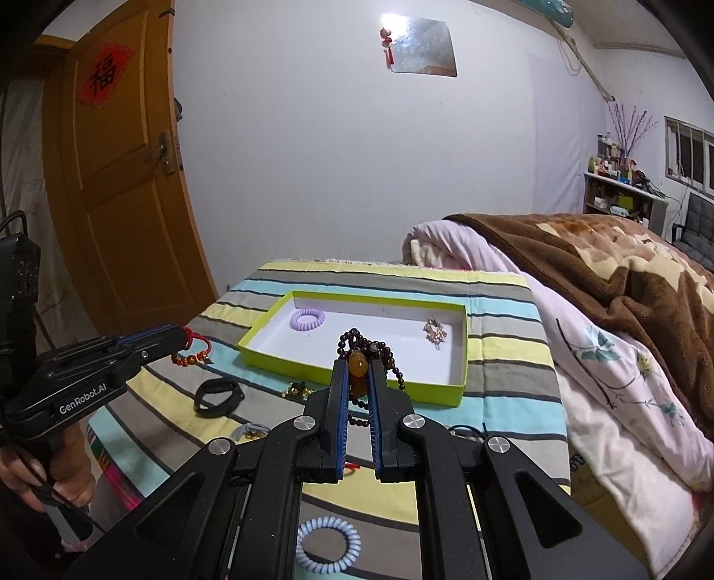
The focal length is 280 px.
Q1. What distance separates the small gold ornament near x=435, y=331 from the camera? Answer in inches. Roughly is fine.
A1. 14 in

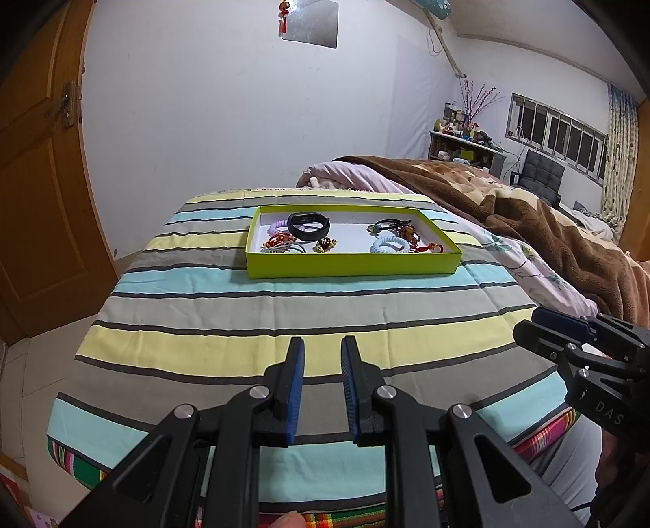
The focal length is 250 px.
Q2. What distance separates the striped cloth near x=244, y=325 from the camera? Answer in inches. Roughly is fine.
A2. 9 in

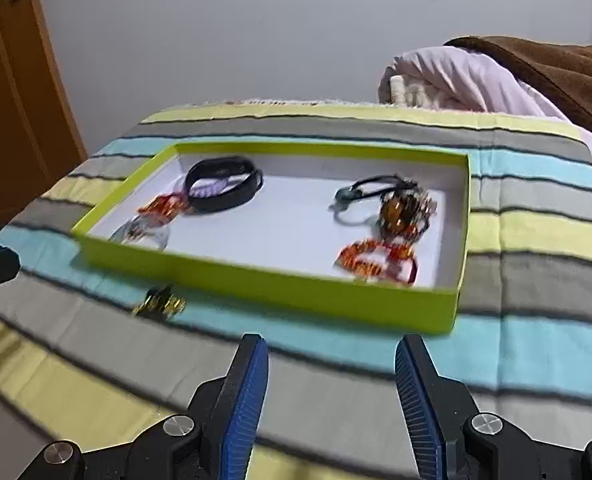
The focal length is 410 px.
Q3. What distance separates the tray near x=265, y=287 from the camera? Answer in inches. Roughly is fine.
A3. 9 in

